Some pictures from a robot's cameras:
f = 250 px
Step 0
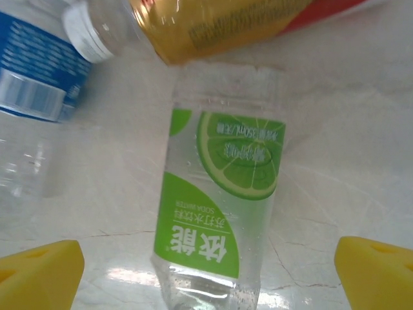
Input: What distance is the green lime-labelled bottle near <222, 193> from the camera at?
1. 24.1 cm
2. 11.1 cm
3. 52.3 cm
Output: 2
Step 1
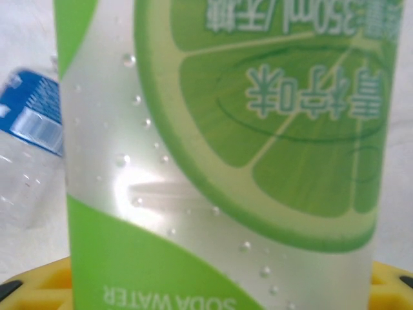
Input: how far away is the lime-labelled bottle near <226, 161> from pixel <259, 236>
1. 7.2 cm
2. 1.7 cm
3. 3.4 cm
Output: 2
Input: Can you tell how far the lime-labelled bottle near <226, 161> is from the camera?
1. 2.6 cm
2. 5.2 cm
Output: 2
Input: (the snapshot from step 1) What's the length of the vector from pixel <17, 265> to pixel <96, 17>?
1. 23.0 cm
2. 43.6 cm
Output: 1
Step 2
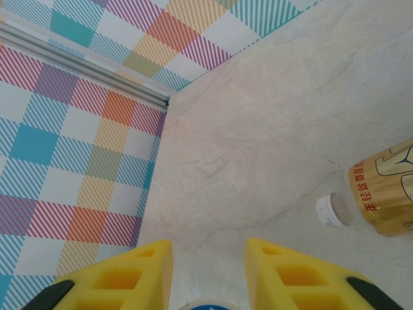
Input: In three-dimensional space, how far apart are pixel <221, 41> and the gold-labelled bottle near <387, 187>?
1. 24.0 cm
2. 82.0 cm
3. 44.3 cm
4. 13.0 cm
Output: 3
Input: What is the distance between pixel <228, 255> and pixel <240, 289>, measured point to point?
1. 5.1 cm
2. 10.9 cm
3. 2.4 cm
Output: 1
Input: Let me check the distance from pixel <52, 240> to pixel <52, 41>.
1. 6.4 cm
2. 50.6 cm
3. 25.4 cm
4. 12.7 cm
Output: 2
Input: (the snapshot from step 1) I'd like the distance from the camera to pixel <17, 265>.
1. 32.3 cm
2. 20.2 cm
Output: 2
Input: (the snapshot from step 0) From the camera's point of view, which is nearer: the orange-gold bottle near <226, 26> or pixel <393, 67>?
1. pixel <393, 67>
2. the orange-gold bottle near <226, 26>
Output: 2
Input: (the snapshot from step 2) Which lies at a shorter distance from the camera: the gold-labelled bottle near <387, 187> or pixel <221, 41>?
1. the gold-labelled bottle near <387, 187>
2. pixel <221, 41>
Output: 1
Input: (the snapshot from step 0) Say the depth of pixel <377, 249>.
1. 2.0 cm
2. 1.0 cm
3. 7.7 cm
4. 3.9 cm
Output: 3
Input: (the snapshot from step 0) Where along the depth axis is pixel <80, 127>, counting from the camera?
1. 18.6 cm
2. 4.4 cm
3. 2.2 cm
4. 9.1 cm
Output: 1
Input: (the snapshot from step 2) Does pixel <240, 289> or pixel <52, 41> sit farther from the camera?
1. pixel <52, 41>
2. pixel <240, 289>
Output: 1
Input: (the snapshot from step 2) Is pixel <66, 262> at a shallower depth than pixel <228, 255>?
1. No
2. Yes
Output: 1
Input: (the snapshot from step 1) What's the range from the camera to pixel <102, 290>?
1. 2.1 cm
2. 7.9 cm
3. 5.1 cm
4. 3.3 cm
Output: 3
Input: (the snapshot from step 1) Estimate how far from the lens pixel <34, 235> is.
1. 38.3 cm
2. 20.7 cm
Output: 2
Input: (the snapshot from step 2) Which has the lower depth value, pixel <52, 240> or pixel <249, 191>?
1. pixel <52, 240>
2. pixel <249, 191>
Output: 2
